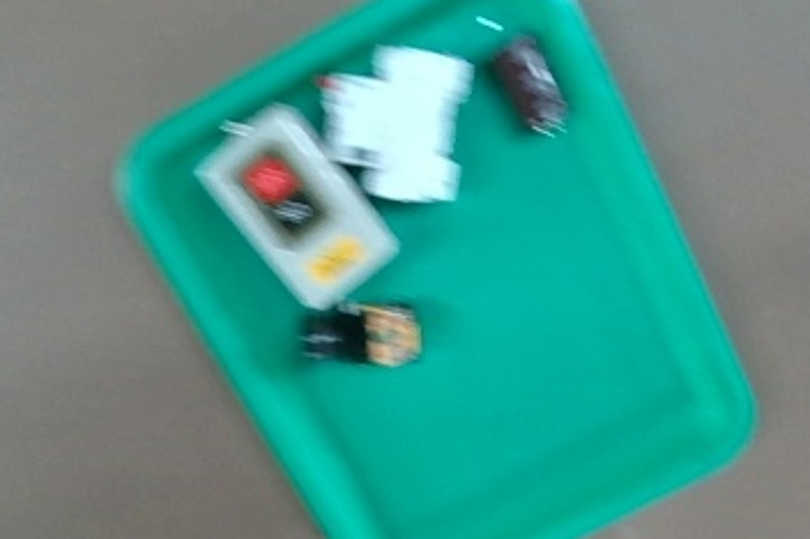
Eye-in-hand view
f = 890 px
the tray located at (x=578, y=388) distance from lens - 55 centimetres
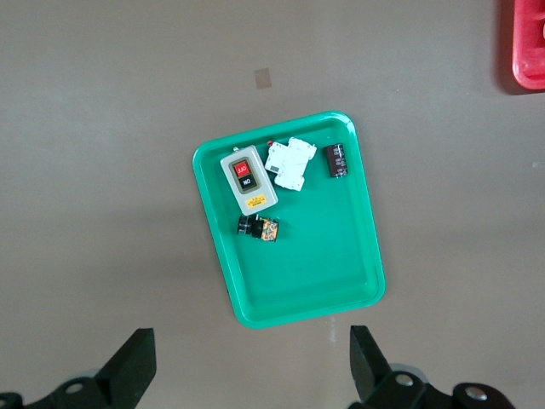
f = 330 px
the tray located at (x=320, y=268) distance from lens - 58 centimetres
